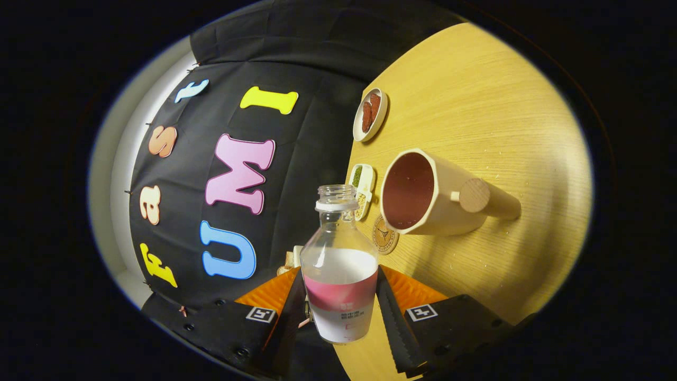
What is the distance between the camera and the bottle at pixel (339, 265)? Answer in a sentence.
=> The bottle at pixel (339, 265) has a depth from the camera of 4.3 inches.
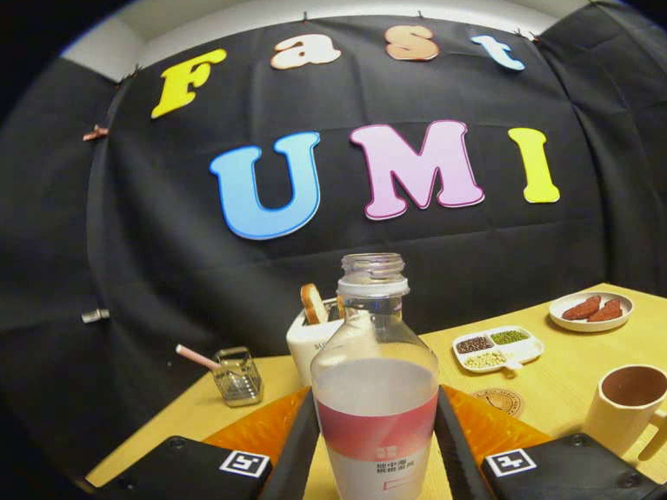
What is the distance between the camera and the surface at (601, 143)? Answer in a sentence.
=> The surface at (601, 143) has a depth from the camera of 26.2 inches.
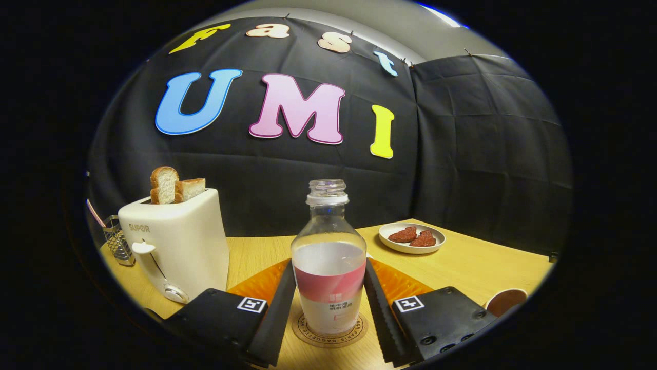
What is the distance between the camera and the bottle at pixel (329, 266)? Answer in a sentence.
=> The bottle at pixel (329, 266) has a depth from the camera of 4.2 inches.
